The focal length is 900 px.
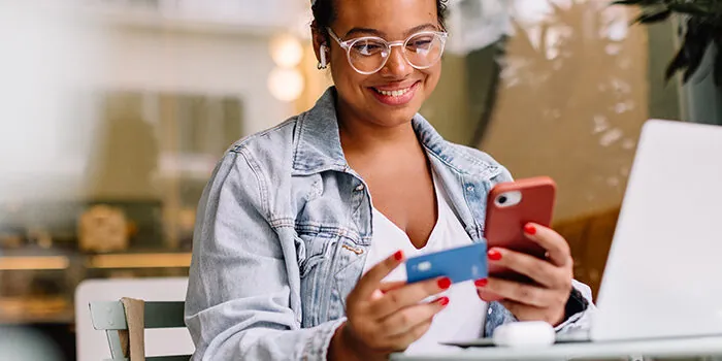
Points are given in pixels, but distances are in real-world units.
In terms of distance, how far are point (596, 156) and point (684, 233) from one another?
7.73ft

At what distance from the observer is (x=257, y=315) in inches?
46.6

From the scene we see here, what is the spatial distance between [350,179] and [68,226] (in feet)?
11.7

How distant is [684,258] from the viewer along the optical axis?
934 mm

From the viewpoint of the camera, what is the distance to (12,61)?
15.5ft

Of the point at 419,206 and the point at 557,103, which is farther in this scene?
the point at 557,103

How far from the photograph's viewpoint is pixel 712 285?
0.95 metres

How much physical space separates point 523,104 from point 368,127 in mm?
1895

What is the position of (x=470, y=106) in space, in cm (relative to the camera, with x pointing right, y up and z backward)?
(41, 27, -335)

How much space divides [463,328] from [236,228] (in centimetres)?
38

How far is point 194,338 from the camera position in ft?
4.18

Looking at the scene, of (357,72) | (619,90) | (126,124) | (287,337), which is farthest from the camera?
(126,124)

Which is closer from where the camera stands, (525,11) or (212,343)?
(212,343)

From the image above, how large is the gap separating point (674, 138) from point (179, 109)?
4148 mm

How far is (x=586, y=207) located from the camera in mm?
3141

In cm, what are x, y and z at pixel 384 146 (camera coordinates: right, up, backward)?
(4, 6, -150)

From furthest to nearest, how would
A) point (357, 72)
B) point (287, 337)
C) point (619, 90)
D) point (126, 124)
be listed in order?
point (126, 124) → point (619, 90) → point (357, 72) → point (287, 337)

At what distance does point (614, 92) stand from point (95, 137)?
2.71 metres

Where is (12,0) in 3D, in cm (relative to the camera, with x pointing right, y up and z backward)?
(-185, 96, -478)

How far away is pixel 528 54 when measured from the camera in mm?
3301

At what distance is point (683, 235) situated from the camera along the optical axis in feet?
3.04

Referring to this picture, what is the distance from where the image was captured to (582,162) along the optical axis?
10.6 ft

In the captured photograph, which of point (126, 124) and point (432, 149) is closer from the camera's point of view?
point (432, 149)
